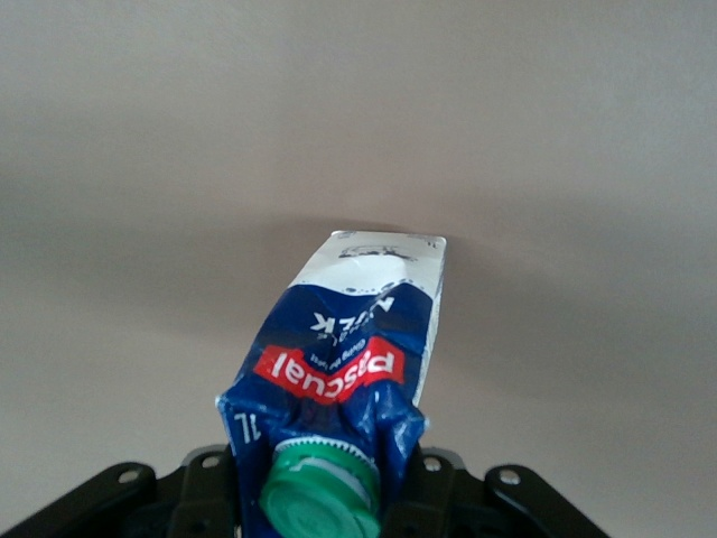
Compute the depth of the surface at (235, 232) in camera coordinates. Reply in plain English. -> The depth is 327 millimeters.
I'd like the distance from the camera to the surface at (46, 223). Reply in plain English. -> I'd say 335 millimeters.
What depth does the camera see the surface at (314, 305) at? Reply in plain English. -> Depth: 162 millimeters.
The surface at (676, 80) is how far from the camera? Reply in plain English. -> The camera is 270 millimeters from the surface at (676, 80).
